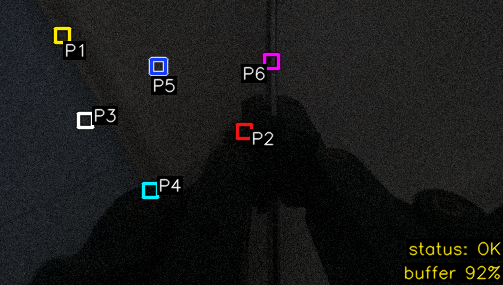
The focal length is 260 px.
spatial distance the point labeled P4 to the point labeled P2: 1.3 in.
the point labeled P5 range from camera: 4.2 in.
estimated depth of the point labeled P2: 3.3 in.
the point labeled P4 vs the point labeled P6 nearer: The point labeled P4.
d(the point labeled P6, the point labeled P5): 1.9 in.
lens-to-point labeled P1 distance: 3.6 in.
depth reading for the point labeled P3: 4.1 in.
